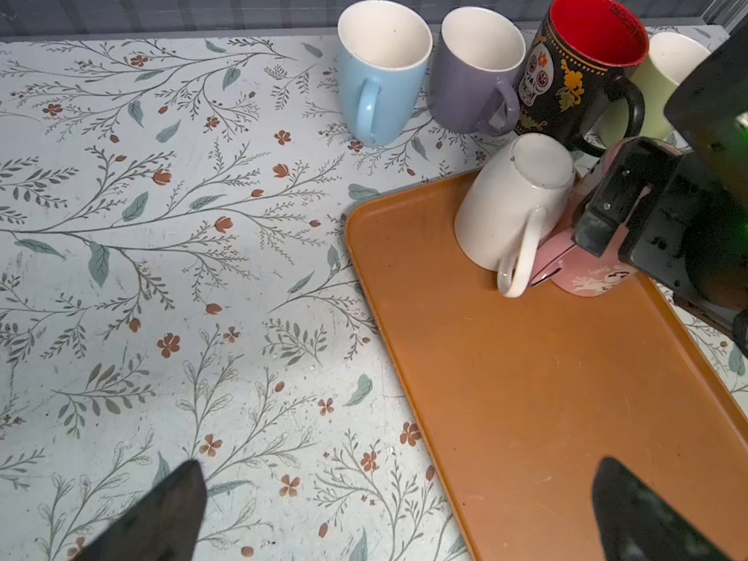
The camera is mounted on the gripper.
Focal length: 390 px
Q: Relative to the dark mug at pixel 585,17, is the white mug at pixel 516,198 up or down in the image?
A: Down
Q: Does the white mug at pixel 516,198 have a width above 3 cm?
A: Yep
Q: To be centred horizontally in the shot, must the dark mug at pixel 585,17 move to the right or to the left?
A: Left
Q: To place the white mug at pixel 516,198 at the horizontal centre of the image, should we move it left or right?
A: Left
